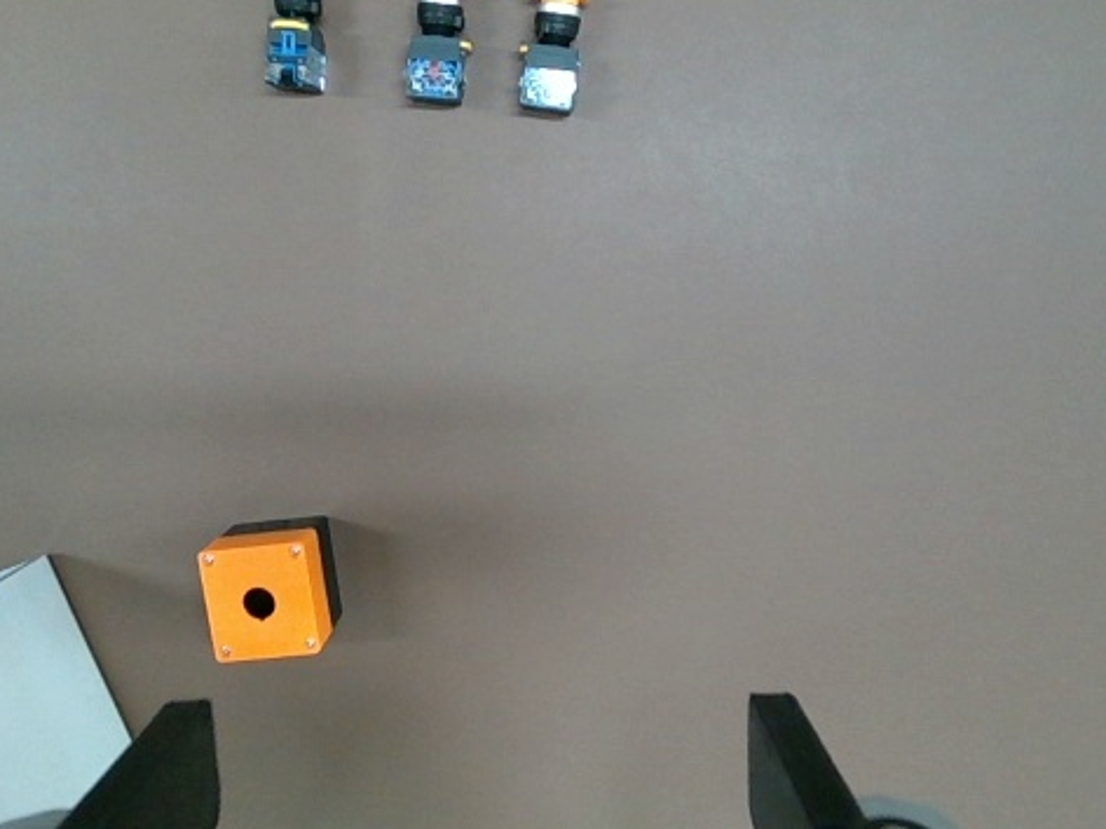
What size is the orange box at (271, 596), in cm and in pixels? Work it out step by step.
True span ≈ 9.1 cm
Edge pixels: (260, 523), (281, 657)
Span in pixels = √((281 - 260)² + (657 - 523)²) = 136 px
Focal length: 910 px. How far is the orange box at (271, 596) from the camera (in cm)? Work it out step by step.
Distance from the camera = focal length × true span / span in pixels = 910 × 9.1 / 136 = 60.9 cm
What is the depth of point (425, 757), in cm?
67.8
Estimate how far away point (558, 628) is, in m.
0.66
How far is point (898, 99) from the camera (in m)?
0.60
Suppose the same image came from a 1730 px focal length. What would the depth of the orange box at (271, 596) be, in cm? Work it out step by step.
Distance from the camera = focal length × true span / span in pixels = 1730 × 9.1 / 136 = 115.8 cm
